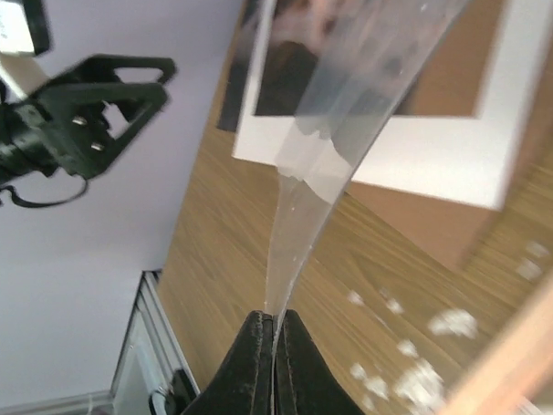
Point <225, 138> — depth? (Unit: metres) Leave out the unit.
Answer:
0.459
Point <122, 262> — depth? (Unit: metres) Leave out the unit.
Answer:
0.602
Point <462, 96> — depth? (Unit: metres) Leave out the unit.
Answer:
0.216
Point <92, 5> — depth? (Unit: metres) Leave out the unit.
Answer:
0.433
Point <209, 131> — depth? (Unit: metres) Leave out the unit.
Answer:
0.499
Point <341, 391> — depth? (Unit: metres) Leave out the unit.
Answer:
0.057
